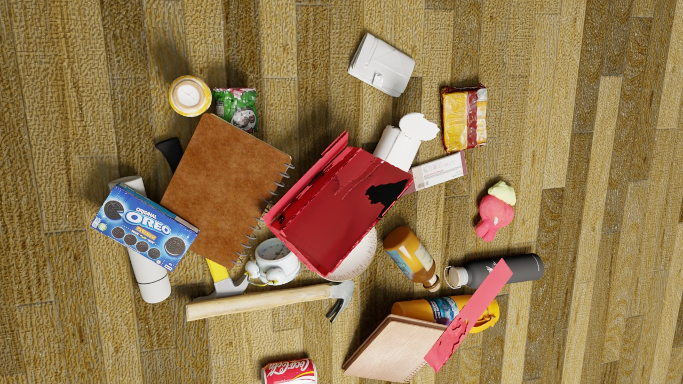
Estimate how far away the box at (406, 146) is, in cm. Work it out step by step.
Endpoints: (423, 114), (384, 161)
Physical size: about 11.2 cm
Size in pixels = sqrt((423 - 384)^2 + (161 - 114)^2) = 61 px
Focal length: about 490 px
Distance from the camera = focal length * physical size / size in pixels = 490 * 11.2 / 61 = 90.0 cm
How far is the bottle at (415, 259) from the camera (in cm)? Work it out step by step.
Endpoints: (390, 231), (437, 290)
Physical size: about 15.6 cm
Size in pixels = sqrt((437 - 390)^2 + (290 - 231)^2) = 75 px
Distance from the camera = focal length * physical size / size in pixels = 490 * 15.6 / 75 = 101.9 cm
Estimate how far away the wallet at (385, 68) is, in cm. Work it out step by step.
Endpoints: (356, 51), (409, 79)
Physical size: about 11.2 cm
Size in pixels = sqrt((409 - 356)^2 + (79 - 51)^2) = 60 px
Distance from the camera = focal length * physical size / size in pixels = 490 * 11.2 / 60 = 91.5 cm
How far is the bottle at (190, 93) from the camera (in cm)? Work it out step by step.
Endpoints: (168, 96), (212, 96)
Physical size: about 7.0 cm
Size in pixels = 212 - 168 = 44 px
Distance from the camera = focal length * physical size / size in pixels = 490 * 7.0 / 44 = 78.0 cm
